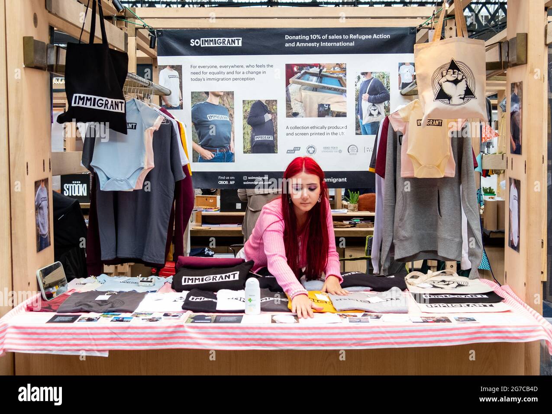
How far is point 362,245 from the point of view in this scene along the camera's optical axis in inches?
227

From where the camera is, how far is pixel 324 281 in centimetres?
303

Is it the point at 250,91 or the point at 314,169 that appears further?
the point at 250,91

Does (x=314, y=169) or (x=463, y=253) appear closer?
(x=314, y=169)

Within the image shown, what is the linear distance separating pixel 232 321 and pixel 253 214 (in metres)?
2.28

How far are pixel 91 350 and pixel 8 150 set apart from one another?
109 centimetres

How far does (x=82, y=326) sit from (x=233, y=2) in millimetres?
12643

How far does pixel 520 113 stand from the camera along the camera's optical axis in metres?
2.76

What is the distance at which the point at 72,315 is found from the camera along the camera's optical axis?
101 inches

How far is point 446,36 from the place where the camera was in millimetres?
3566

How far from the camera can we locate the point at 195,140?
14.3ft

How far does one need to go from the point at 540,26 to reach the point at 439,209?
1204 mm

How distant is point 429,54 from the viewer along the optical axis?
2.67 m

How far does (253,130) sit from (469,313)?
2344 millimetres

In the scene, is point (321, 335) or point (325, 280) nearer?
point (321, 335)

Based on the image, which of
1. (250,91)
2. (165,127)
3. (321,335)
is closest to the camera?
(321,335)

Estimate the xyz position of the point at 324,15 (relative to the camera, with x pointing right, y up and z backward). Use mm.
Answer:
(422, 1651, -4584)

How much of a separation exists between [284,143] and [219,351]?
207 centimetres

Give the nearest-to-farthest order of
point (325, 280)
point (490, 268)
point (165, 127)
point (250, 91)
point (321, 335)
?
point (321, 335), point (325, 280), point (165, 127), point (250, 91), point (490, 268)

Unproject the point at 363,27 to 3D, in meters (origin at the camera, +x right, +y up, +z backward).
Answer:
(0.70, 1.42, -4.21)

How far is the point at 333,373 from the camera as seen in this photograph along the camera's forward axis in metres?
2.70

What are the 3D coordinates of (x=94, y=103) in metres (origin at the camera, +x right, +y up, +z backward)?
(-0.99, 0.57, -2.91)

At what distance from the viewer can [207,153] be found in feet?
14.3
